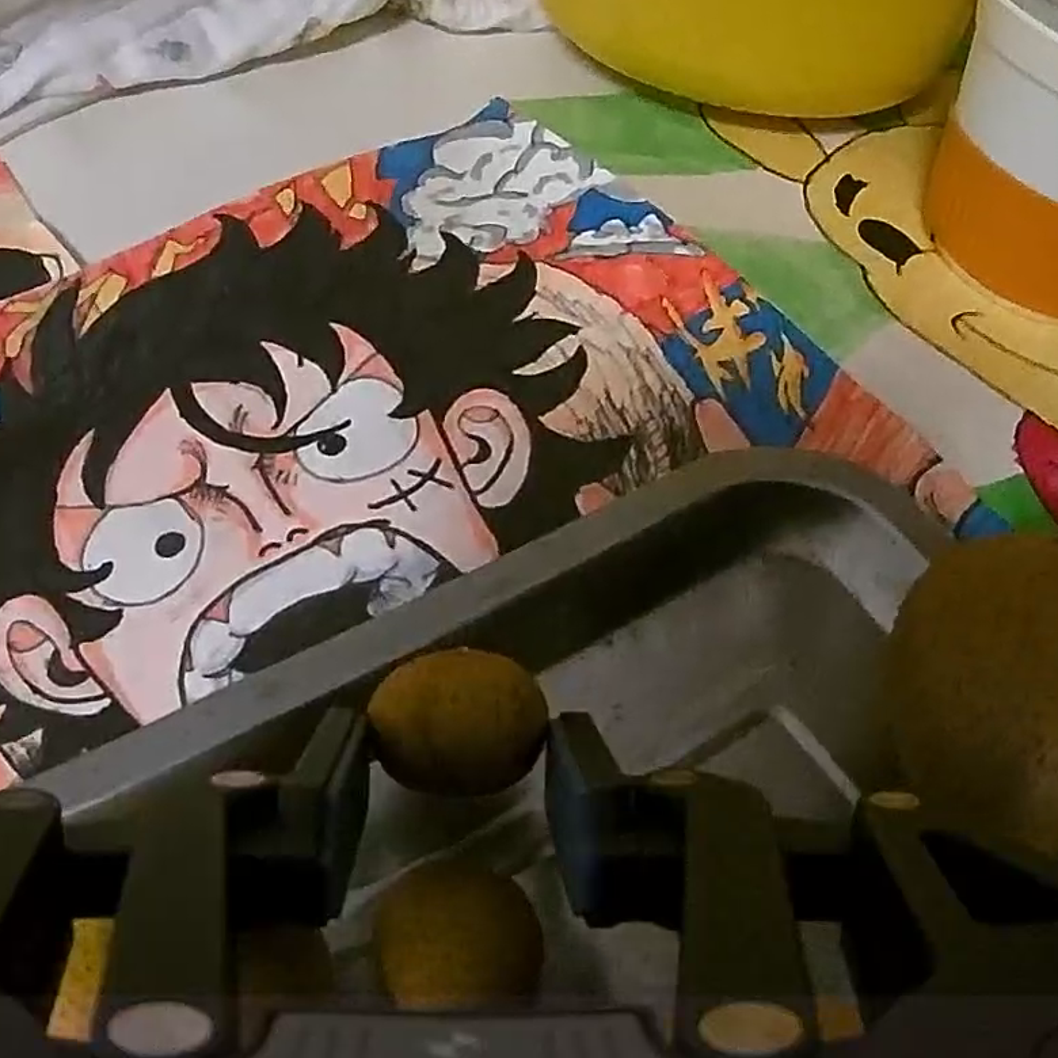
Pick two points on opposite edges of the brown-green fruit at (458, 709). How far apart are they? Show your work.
Actual span ≈ 2.5 cm
Opposite edges: (458, 649), (458, 796)
Span in the image = 796 − 649 = 147 px
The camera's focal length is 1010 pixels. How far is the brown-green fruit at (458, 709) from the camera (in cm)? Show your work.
Depth = focal length × actual span / span in the image = 1010 × 2.5 / 147 = 17.2 cm
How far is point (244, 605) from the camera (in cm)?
21.1
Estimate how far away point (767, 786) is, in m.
0.180
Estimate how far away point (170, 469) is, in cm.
23.5
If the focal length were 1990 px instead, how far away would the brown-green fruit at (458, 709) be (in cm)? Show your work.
Depth = focal length × actual span / span in the image = 1990 × 2.5 / 147 = 33.8 cm
